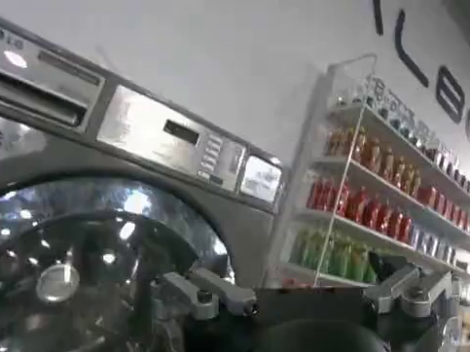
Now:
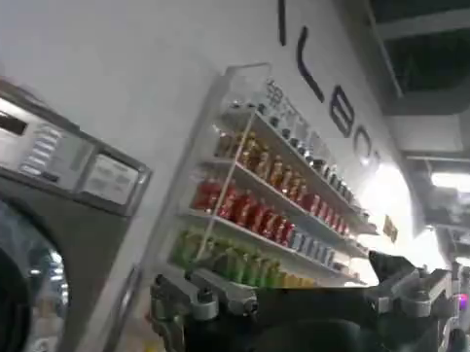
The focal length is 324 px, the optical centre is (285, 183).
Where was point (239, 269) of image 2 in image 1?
[359, 269]
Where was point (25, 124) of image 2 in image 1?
[198, 135]
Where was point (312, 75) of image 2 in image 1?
[414, 60]
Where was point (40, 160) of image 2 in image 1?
[209, 166]
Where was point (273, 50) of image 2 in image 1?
[371, 40]
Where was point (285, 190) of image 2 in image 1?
[399, 184]
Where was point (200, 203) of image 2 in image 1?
[317, 203]
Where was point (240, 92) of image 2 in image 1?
[344, 89]
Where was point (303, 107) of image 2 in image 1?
[405, 96]
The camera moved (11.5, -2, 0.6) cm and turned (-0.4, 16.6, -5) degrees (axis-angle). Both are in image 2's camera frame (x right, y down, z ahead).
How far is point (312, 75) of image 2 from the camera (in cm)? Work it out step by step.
In image 1: (414, 60)
Lens distortion: small
Without the rotation = (414, 60) rotated by (0.4, -16.6, 5) degrees = (324, 73)
Shift in x = 324 - 312 = 12 px
Pixels from centre = 324 - 285 = 39 px
Depth = (focal length * move right - pixels from centre * move ahead) / shift = (324 * 11.5 - 39 * 0.6) / 12 = (3726 - 23.4) / 12 = 3702.6 / 12 = 308.6 cm
